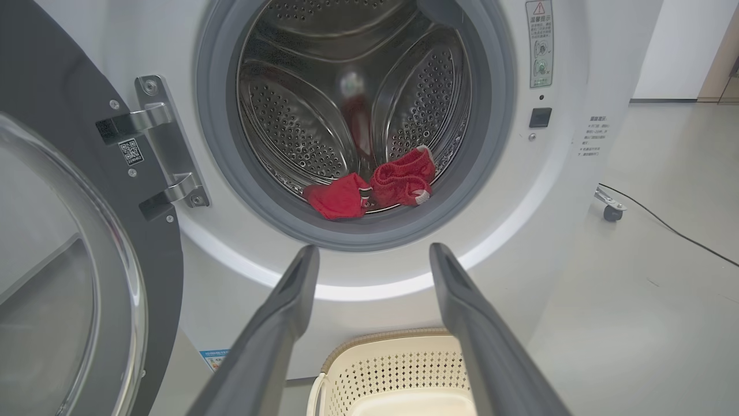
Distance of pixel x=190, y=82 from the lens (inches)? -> Pixel x=190, y=82 sits about 9.7 inches away.
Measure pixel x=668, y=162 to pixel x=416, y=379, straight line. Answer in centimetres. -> Looks like 166.8 centimetres.
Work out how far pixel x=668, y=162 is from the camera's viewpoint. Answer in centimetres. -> 127.0 centimetres from the camera.
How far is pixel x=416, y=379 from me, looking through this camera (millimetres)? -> I'd say 443 millimetres.
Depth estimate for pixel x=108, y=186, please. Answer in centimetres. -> Roughly 19.8 centimetres from the viewpoint.
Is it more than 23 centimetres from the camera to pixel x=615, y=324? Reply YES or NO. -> YES
